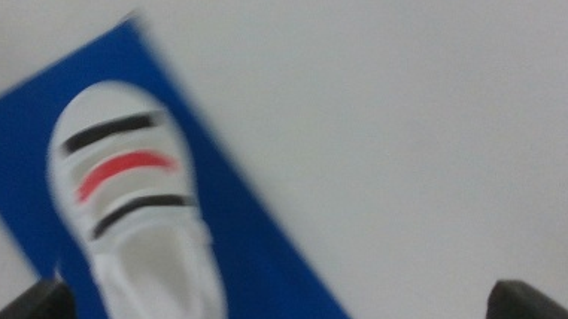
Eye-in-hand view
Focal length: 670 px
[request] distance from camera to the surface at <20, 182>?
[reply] About 294 mm.
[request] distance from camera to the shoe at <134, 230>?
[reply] About 242 mm.
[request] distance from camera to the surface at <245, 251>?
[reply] About 302 mm.
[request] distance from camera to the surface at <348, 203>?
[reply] About 318 mm.
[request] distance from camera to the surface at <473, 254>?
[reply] About 322 mm.
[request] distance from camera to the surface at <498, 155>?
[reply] About 339 mm.
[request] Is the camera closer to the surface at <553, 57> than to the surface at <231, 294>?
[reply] No.
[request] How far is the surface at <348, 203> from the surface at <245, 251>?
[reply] About 54 mm.
